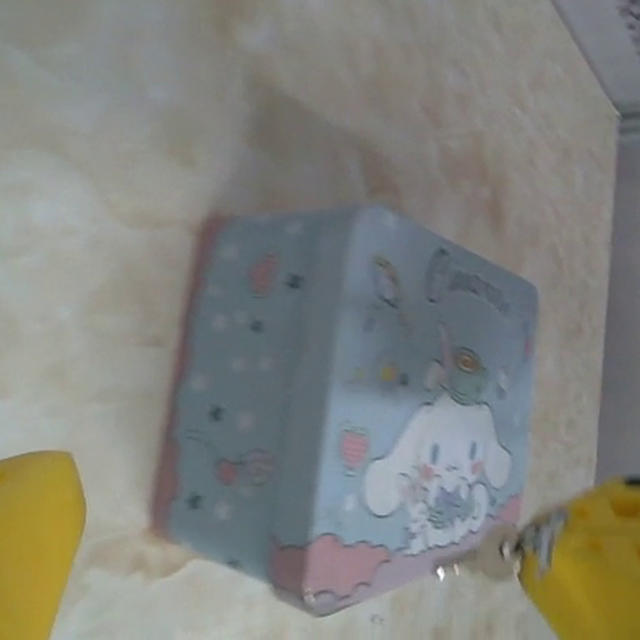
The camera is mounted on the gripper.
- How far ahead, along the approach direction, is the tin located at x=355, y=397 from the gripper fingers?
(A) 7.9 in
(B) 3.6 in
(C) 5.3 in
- (B) 3.6 in
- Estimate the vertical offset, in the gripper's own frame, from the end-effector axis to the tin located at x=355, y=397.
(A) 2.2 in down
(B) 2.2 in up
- (A) 2.2 in down
